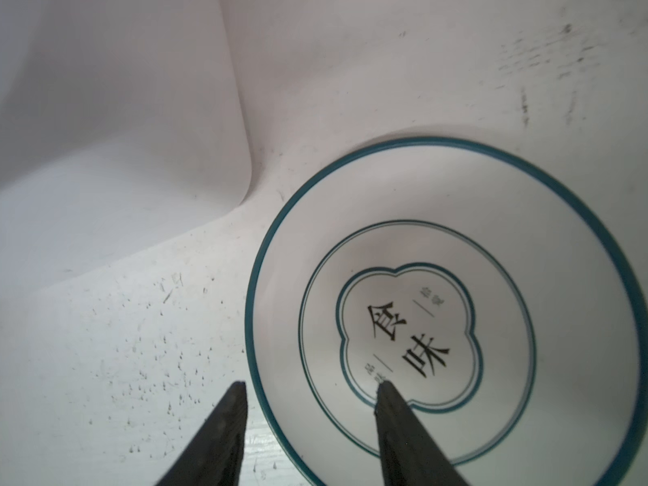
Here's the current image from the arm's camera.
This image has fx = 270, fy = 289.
From the current fingertip position, the lettered plate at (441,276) is reached by moving 0.07 meters to the right, 0.00 meters up and 0.06 meters forward.
